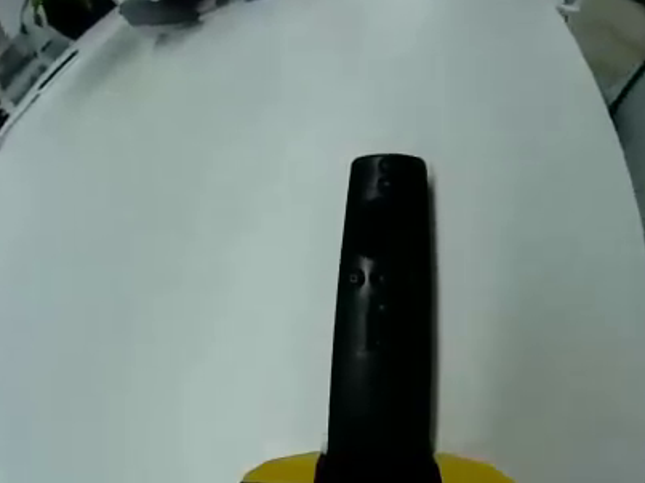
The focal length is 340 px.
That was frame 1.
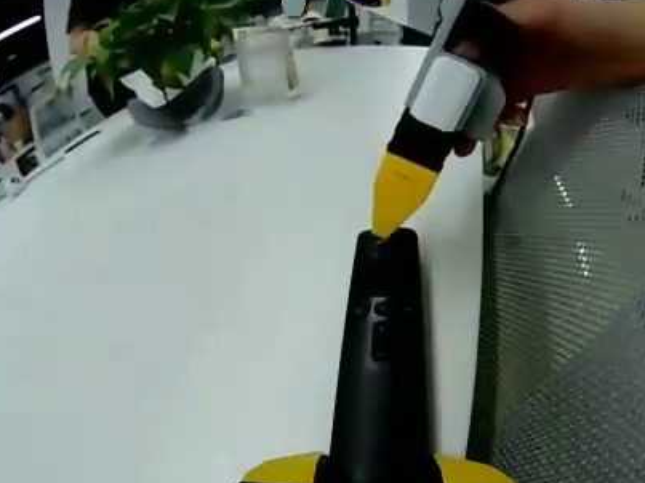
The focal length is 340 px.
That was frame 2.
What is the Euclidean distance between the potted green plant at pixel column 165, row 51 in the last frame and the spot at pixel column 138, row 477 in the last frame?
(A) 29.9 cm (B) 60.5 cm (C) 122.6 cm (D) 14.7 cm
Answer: (B) 60.5 cm
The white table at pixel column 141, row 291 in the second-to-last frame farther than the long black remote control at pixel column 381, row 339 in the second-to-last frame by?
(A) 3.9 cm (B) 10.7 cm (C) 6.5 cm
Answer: (C) 6.5 cm
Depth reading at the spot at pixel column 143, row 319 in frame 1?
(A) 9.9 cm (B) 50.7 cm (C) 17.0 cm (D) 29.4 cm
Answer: (C) 17.0 cm
